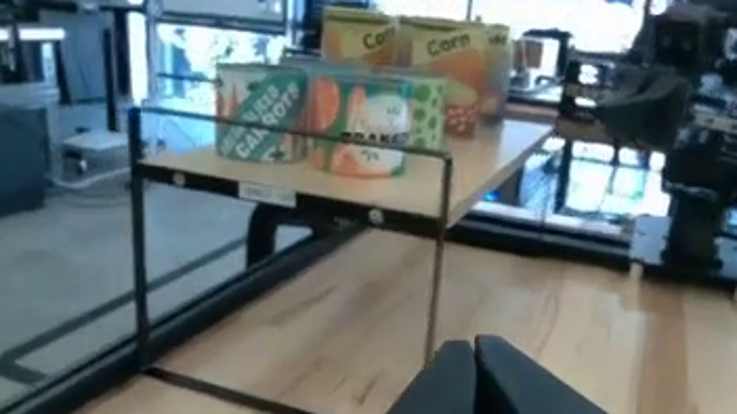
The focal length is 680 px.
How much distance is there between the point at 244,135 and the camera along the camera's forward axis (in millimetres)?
463

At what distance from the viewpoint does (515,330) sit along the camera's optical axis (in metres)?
0.576

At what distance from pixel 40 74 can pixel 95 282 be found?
168.2 cm

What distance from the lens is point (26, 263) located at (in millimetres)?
2693

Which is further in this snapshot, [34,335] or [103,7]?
[103,7]

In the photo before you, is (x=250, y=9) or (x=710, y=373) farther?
(x=250, y=9)

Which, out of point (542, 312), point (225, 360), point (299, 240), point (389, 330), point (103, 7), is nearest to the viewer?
point (225, 360)

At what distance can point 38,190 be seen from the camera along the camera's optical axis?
346.6 cm

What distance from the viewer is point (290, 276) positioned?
66.8cm

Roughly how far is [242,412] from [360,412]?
76 mm

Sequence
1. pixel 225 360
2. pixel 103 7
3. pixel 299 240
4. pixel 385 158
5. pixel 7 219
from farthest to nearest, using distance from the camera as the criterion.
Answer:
pixel 103 7, pixel 7 219, pixel 299 240, pixel 225 360, pixel 385 158

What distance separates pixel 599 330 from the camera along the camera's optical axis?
58.6 centimetres

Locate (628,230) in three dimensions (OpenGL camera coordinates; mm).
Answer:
(312, -28, -797)

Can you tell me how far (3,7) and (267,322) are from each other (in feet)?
12.657

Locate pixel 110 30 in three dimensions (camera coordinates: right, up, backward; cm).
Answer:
(-148.1, 101.0, -407.3)

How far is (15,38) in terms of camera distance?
3546 mm

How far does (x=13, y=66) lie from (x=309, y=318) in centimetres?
361.7

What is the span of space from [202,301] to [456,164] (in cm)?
23.5

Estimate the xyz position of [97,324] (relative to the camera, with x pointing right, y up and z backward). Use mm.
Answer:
(-875, -384, -2237)

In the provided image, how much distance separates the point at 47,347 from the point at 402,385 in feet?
6.156

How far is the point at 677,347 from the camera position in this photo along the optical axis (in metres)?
0.562

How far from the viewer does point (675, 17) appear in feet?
1.886

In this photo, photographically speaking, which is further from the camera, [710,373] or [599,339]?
[599,339]
